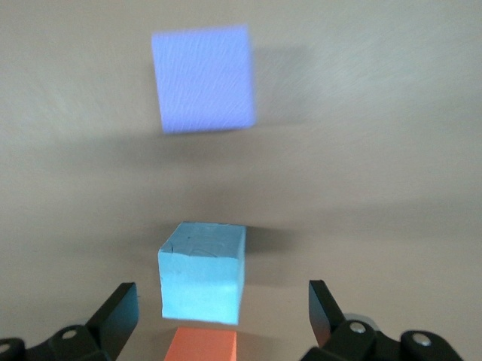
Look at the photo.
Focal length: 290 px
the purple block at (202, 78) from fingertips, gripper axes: 0.01 m left, 0.12 m up, 0.03 m forward
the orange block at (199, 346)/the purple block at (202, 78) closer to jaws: The purple block
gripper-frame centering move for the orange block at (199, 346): 0.03 m left, 0.12 m down
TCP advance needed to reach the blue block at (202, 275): 0.04 m
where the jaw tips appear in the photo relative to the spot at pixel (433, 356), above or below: Above
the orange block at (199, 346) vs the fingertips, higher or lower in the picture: Lower
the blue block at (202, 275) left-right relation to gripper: Left
